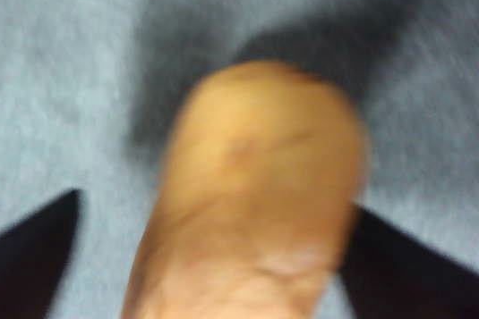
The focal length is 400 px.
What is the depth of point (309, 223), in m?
0.090
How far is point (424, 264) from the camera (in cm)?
7.8
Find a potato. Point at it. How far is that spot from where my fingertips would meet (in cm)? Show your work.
Where the fingertips would meet: at (203, 199), depth ≈ 12.3 cm
Potato: at (249, 229), depth ≈ 9.1 cm
Forward = object depth - fingertip depth = 9.1 - 12.3 = -3.2 cm
Right of the fingertips ≈ 1.0 cm
Down from the fingertips ≈ -0.1 cm
Straight-line distance = sqrt(forward^2 + right^2 + down^2) = sqrt((-3.2)^2 + 1.0^2 + (-0.1)^2) = 3.4 cm
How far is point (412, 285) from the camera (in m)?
0.075
